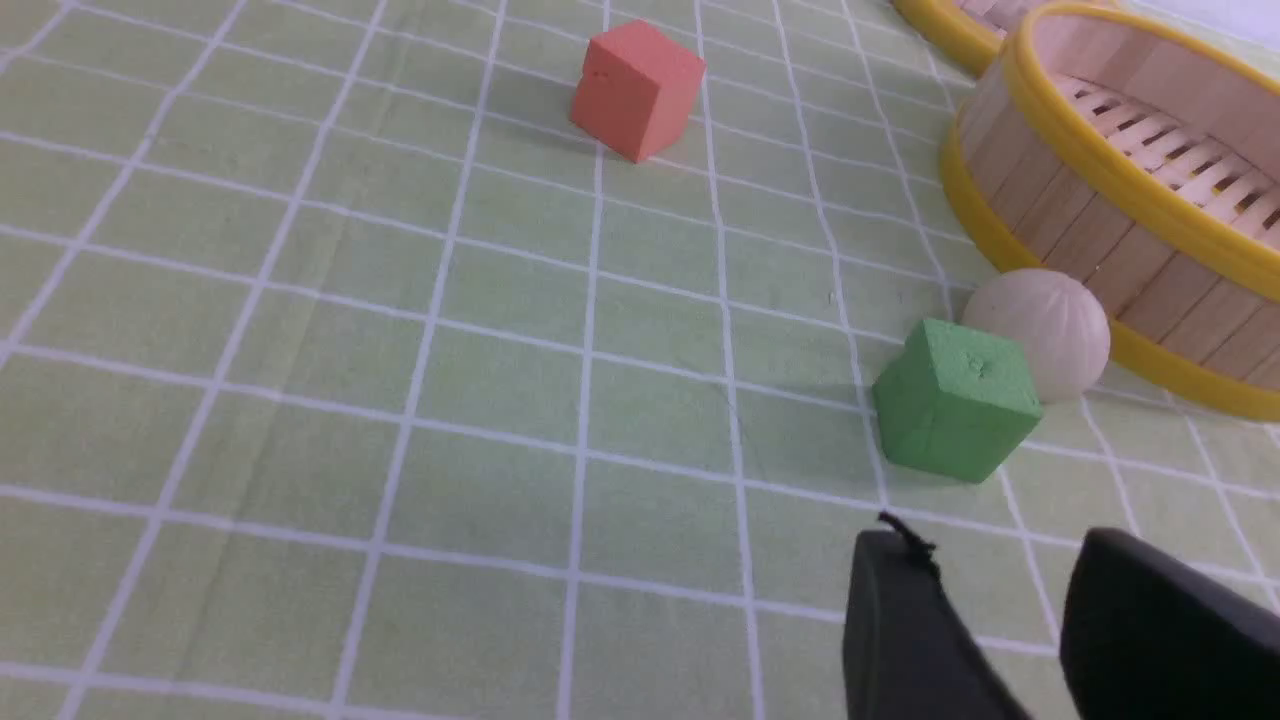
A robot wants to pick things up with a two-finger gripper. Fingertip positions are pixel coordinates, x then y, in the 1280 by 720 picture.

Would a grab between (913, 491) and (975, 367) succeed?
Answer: Yes

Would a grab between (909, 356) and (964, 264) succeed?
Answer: No

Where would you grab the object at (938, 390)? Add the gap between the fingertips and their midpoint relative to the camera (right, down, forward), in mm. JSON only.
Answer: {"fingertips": [[810, 396], [1058, 439]], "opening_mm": 75, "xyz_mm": [79, 13, 243]}

